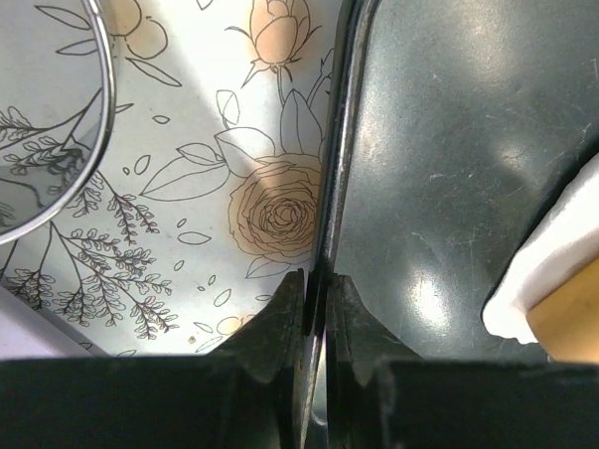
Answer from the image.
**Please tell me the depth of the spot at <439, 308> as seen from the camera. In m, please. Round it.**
Maybe 0.19 m.

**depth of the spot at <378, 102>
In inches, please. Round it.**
The spot at <378, 102> sits about 5 in away.

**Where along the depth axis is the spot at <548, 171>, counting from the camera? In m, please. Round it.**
0.16 m from the camera.

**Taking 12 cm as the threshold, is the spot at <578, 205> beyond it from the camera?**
yes

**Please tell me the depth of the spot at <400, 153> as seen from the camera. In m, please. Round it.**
Depth: 0.14 m.

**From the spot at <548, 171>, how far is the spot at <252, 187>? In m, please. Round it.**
That's roughly 0.12 m.

